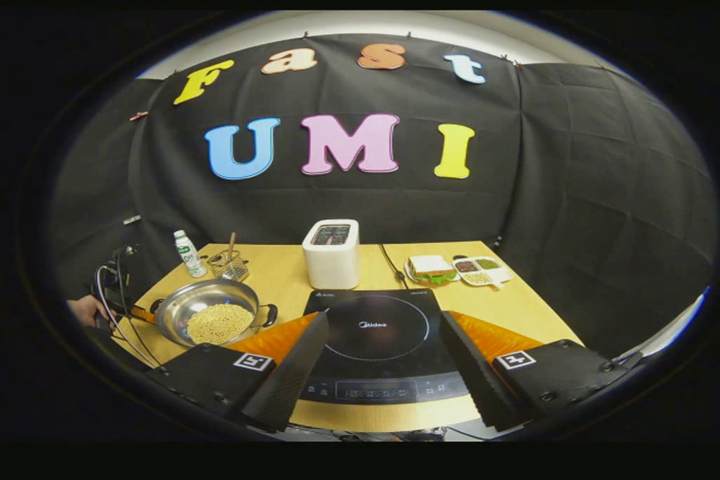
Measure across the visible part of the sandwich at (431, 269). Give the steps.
Real size ≈ 11.8 cm
Opposite edges: (410, 269), (455, 269)
Size in pixels = 455 - 410 = 45 px
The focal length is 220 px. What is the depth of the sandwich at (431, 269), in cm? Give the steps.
Distance from the camera = focal length × real size / size in pixels = 220 × 11.8 / 45 = 57.7 cm
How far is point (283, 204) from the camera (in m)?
0.766
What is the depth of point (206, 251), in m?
0.710
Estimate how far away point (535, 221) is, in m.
0.760
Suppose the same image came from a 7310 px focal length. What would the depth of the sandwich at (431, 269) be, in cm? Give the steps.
Distance from the camera = focal length × real size / size in pixels = 7310 × 11.8 / 45 = 1916.8 cm
